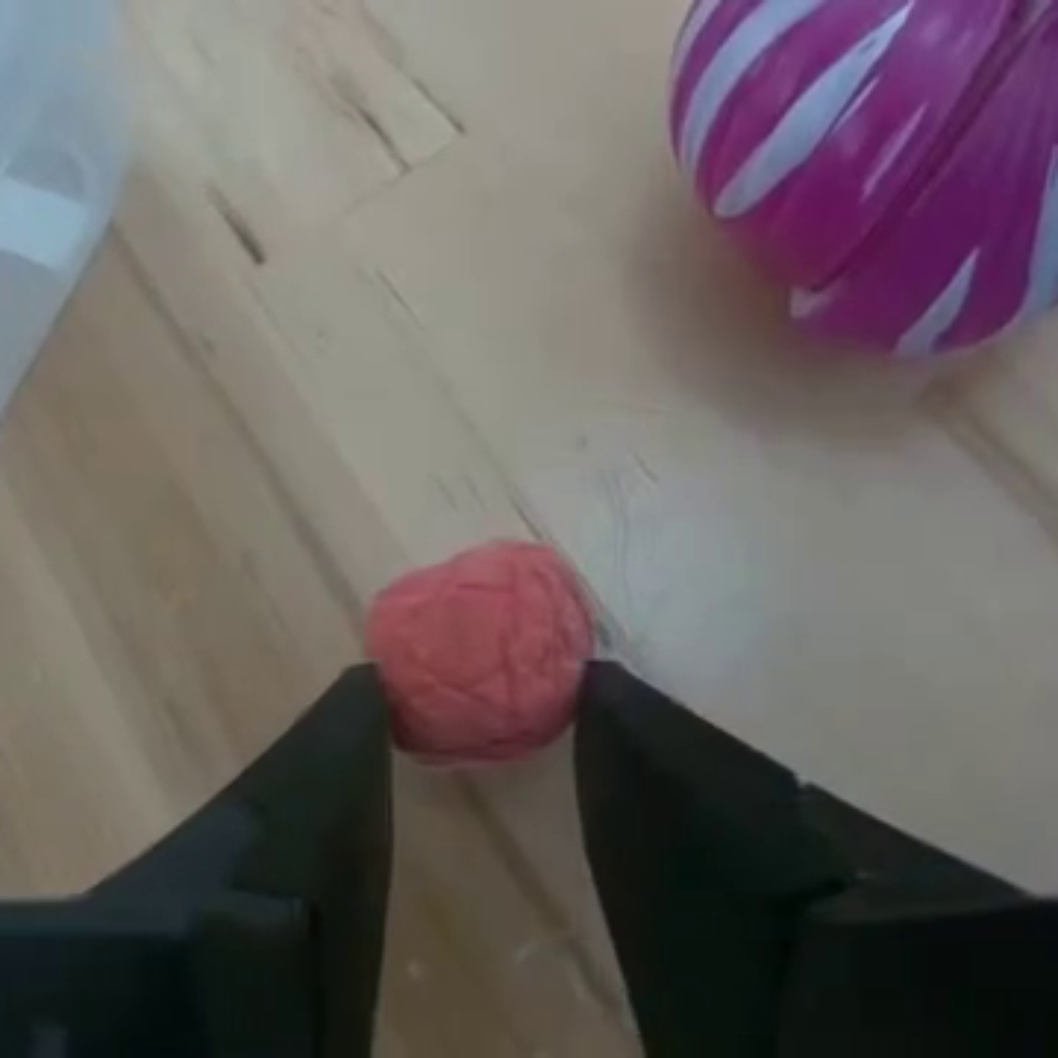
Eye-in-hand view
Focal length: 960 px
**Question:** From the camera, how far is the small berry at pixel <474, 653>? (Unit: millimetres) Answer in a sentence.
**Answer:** The small berry at pixel <474, 653> lies at roughly 97 millimetres from the camera.

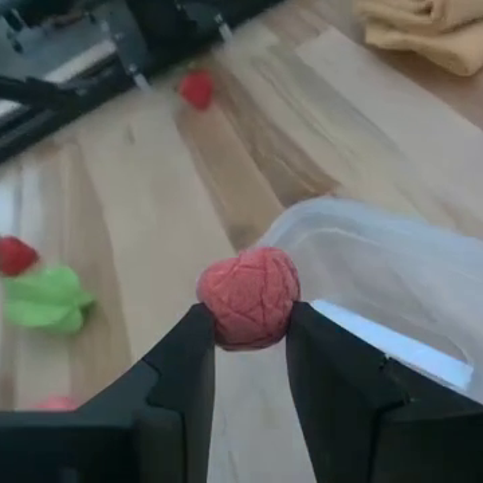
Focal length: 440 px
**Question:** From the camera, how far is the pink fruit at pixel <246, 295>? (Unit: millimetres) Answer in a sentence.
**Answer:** The pink fruit at pixel <246, 295> lies at roughly 97 millimetres from the camera.

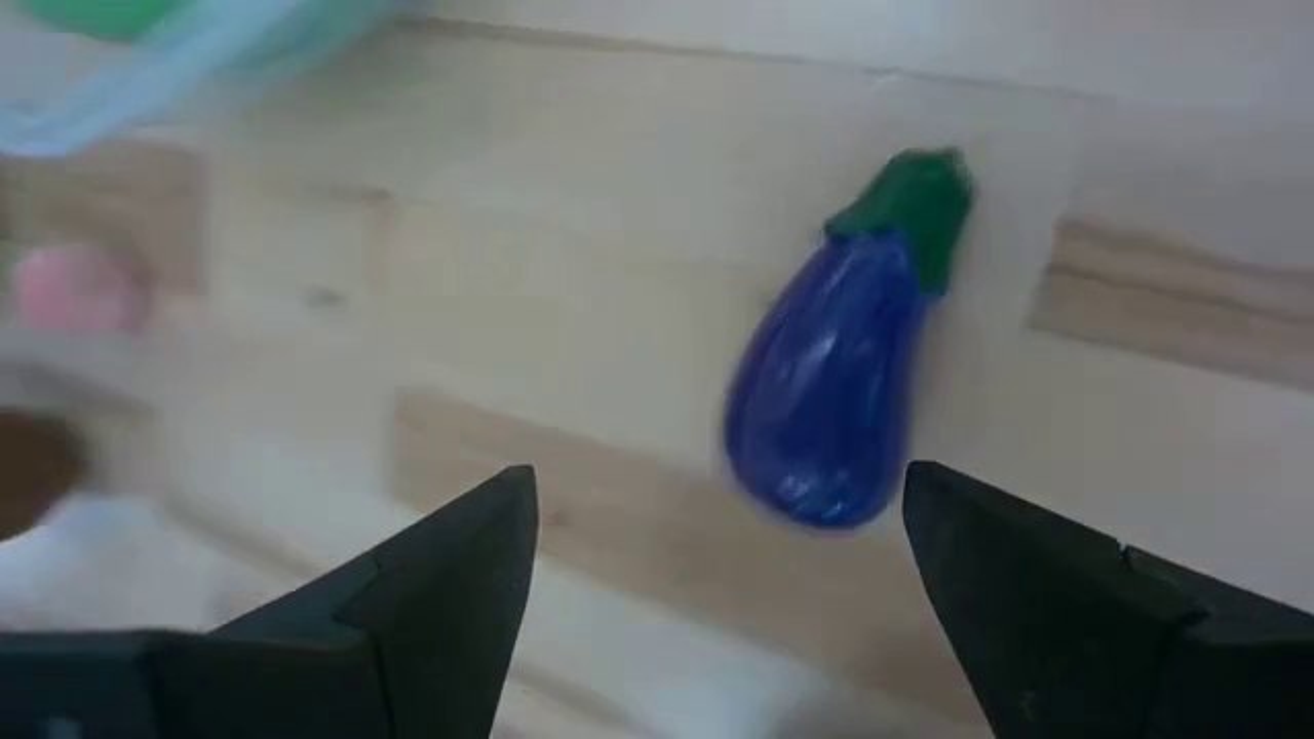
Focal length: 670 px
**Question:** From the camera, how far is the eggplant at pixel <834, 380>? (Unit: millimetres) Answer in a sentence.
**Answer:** The eggplant at pixel <834, 380> lies at roughly 118 millimetres from the camera.

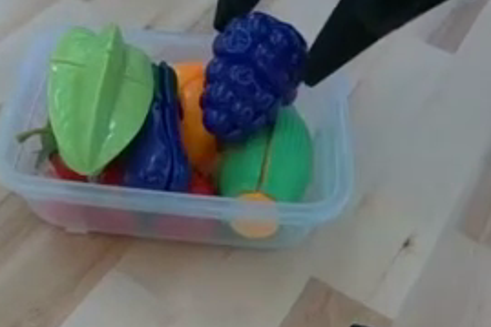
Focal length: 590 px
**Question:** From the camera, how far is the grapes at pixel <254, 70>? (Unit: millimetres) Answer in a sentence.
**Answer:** The grapes at pixel <254, 70> lies at roughly 277 millimetres from the camera.

